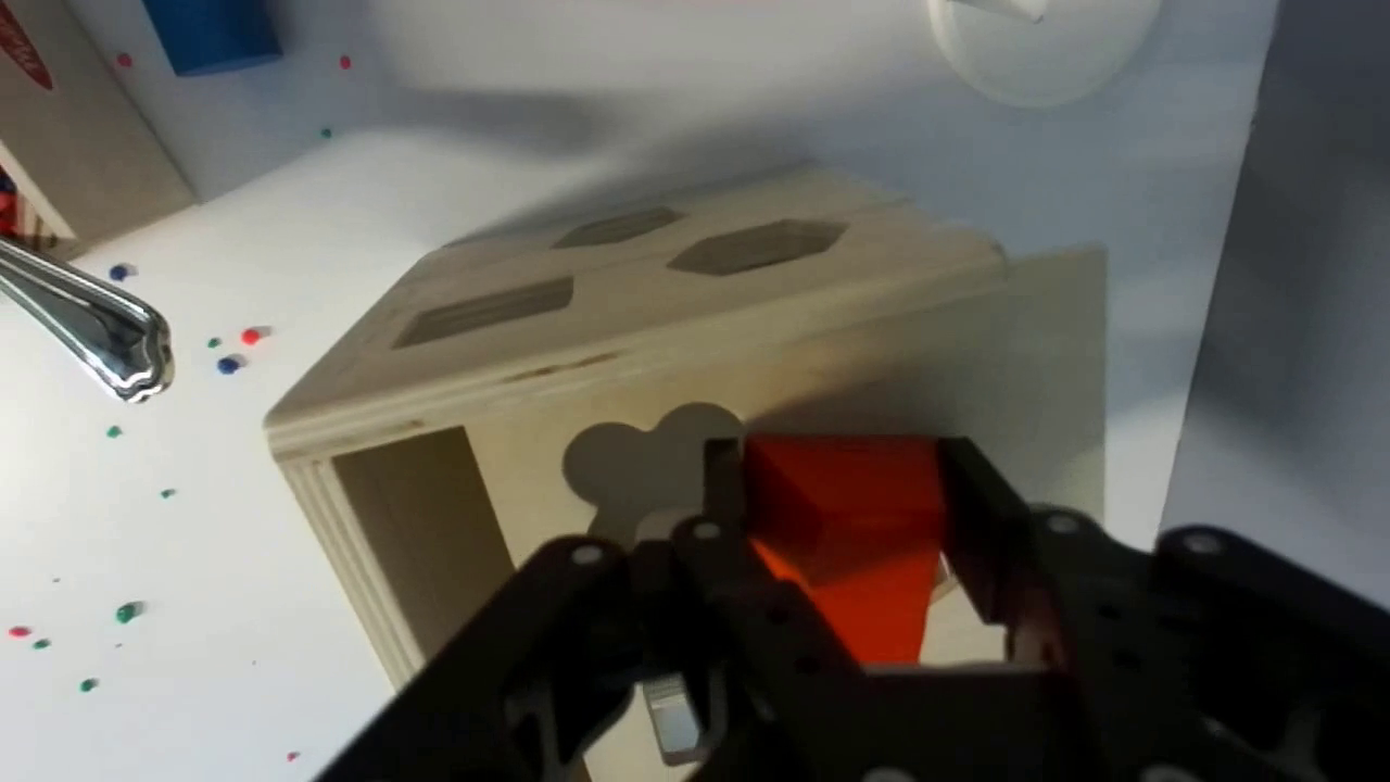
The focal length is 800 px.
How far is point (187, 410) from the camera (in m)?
0.28
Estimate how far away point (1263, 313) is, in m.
0.29
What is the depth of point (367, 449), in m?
0.16
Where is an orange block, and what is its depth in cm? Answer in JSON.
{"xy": [858, 588], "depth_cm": 14.6}
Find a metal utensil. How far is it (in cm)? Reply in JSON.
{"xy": [91, 325], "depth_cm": 19.1}
